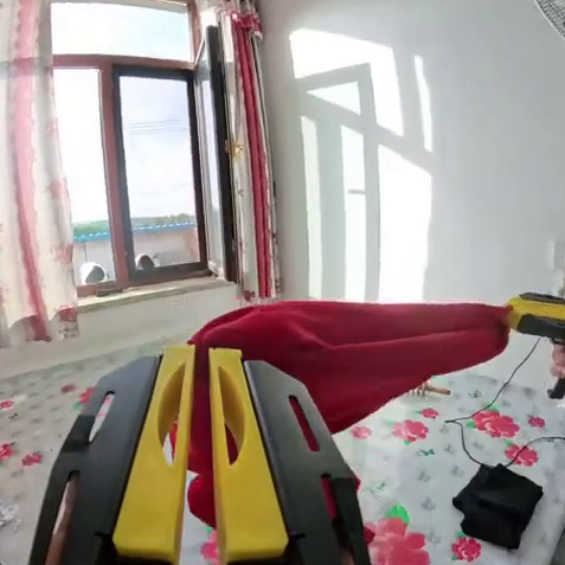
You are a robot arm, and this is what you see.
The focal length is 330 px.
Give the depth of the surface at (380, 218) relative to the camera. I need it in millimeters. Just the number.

2070

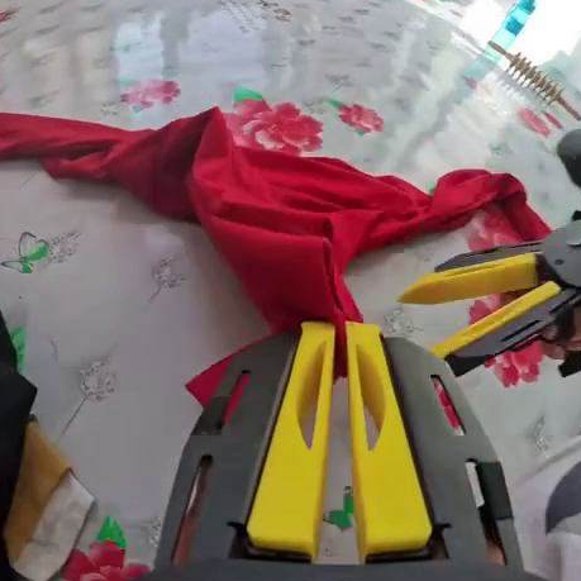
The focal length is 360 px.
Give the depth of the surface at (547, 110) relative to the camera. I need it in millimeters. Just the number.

1027

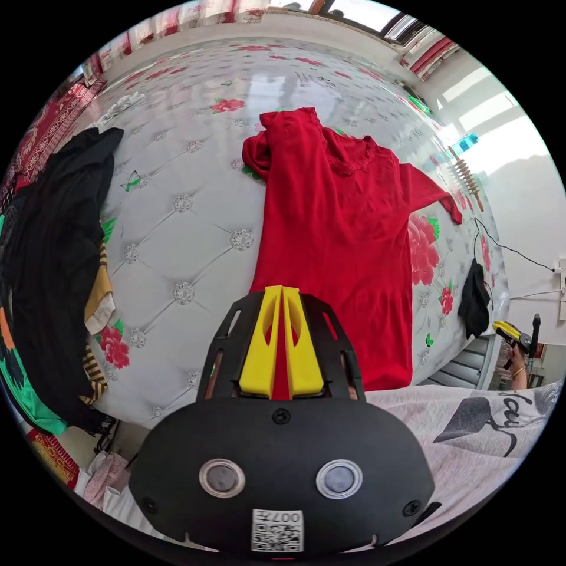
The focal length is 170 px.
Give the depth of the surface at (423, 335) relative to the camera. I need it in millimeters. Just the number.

365

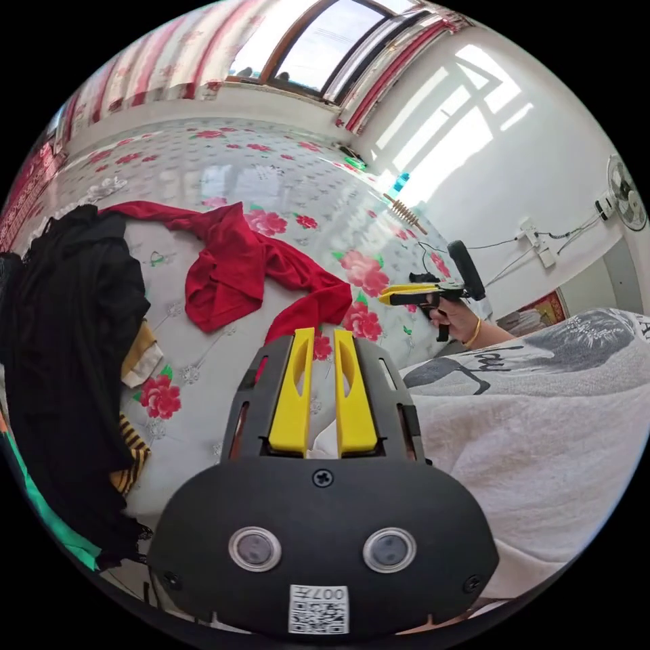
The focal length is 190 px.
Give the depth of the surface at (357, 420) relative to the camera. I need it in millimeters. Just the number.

69

